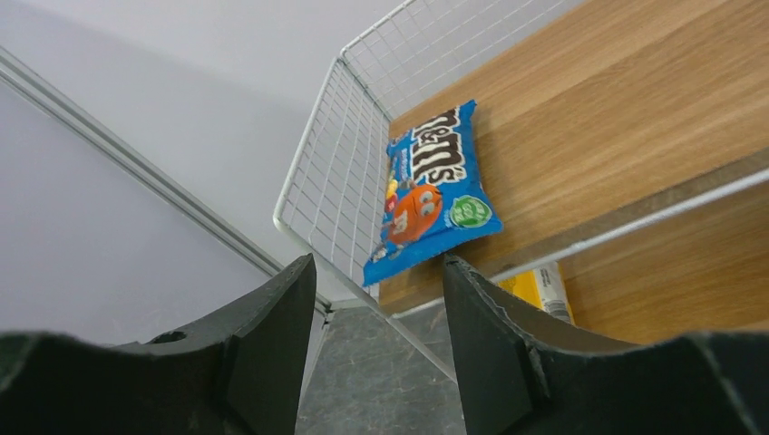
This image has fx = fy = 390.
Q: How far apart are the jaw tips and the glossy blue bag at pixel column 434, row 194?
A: Looks like 4.3cm.
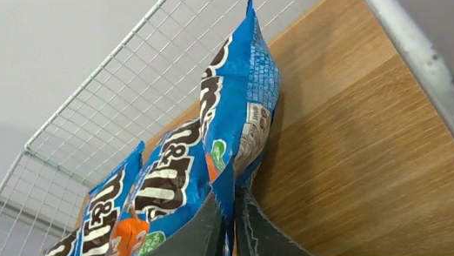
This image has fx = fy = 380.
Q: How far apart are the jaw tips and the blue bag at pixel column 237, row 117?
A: Looks like 3.1cm.
